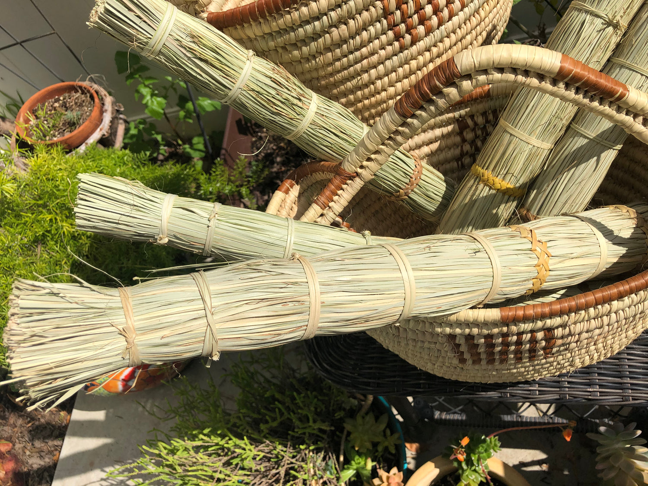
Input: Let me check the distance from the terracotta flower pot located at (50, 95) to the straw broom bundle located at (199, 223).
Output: 0.594 m.
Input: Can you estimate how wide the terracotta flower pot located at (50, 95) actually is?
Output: 0.143 m.
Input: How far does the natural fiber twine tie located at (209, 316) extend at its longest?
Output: 0.072 m.
